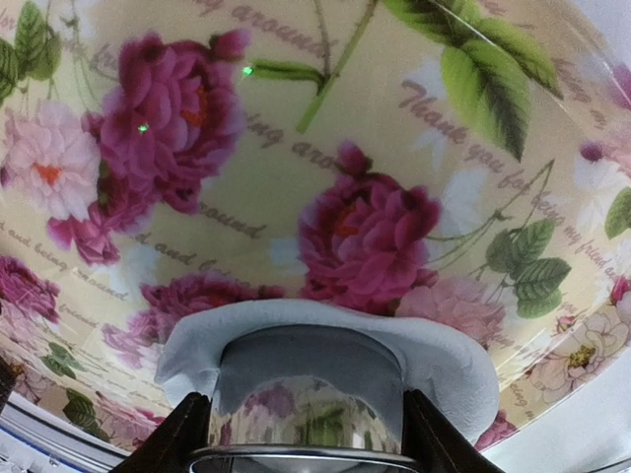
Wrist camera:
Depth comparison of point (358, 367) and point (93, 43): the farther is point (358, 367).
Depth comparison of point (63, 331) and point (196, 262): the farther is point (63, 331).
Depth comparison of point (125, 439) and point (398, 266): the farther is point (125, 439).
